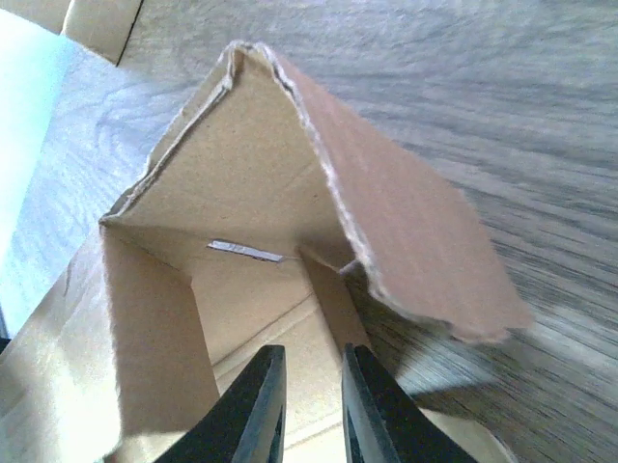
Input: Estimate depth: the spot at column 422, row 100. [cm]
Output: Close to 14.4 cm.
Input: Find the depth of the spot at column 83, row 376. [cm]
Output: It's roughly 8.5 cm from the lens.
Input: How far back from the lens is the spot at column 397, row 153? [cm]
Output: Its depth is about 9.1 cm.
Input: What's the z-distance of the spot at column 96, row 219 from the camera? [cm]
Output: I'd estimate 34.3 cm.
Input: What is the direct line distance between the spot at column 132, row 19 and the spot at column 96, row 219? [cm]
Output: About 20.5 cm.
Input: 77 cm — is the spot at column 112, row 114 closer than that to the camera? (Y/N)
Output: Y.
